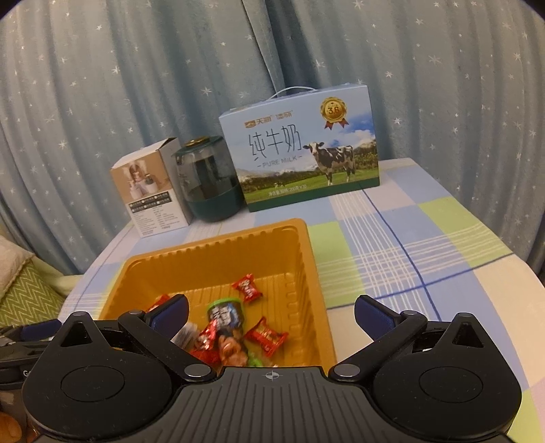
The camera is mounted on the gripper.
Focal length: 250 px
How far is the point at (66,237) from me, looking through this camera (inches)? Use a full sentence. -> The distance between the lens and the point at (66,237) is 34.6 in.
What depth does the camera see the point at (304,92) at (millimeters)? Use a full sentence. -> From the lens, the point at (304,92) is about 415 mm away.
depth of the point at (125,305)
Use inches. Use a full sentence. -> The point at (125,305) is at a depth of 11.9 in.
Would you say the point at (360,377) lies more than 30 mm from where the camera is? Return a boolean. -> true
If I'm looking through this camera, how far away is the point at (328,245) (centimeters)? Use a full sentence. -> From the viewpoint of this photo, the point at (328,245) is 37.5 cm away.
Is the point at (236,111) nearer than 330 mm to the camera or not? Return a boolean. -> false
